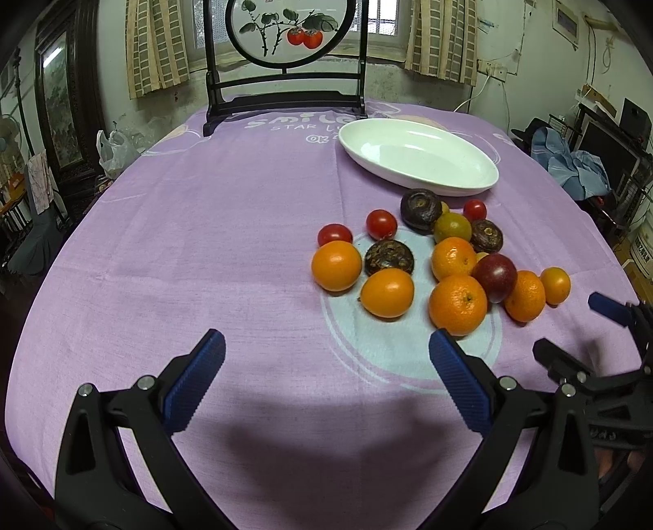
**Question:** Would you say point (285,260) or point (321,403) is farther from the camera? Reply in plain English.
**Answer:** Out of point (285,260) and point (321,403), the one further from the camera is point (285,260).

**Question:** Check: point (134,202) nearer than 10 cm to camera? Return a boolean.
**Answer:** false

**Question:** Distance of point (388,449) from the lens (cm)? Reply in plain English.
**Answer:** The z-distance from the camera to point (388,449) is 12 cm.

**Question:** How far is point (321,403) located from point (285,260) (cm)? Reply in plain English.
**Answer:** The actual distance between point (321,403) and point (285,260) is close to 12 cm.

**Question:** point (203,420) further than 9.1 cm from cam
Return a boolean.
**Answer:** true

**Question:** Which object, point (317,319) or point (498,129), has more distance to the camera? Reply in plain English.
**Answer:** Between point (317,319) and point (498,129), the more distant from the lens is point (498,129).

